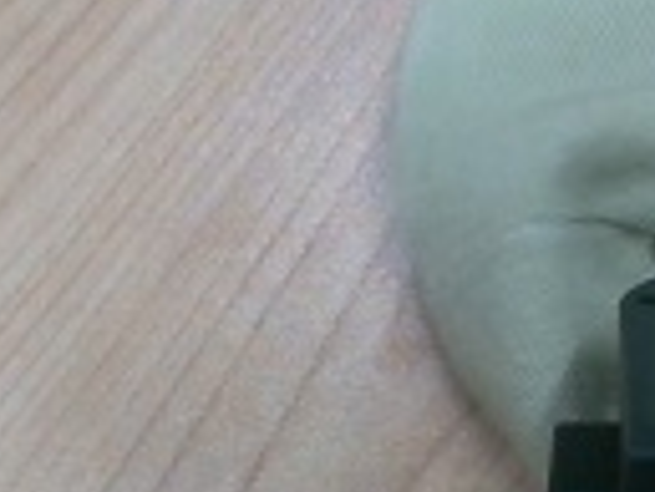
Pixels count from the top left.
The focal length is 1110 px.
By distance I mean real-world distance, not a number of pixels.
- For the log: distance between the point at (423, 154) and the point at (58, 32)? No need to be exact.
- 0.05 m.
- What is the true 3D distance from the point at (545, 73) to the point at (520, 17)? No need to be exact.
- 0.01 m.
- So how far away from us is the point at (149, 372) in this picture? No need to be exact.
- 0.12 m.
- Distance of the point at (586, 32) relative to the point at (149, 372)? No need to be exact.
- 0.06 m.
